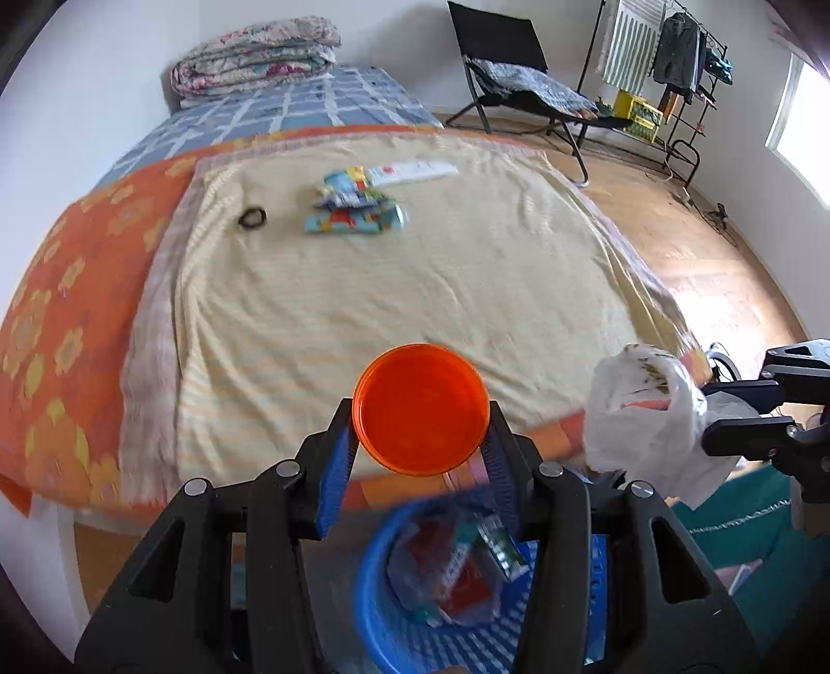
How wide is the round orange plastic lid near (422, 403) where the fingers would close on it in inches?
1.8 inches.

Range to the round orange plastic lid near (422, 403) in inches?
4.4 inches.

